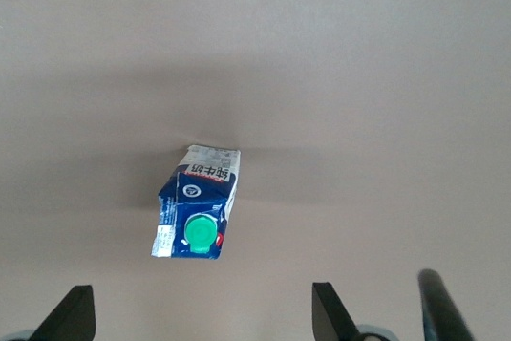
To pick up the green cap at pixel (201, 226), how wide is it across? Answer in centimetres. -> 3.2
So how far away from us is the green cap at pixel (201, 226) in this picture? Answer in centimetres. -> 36.8
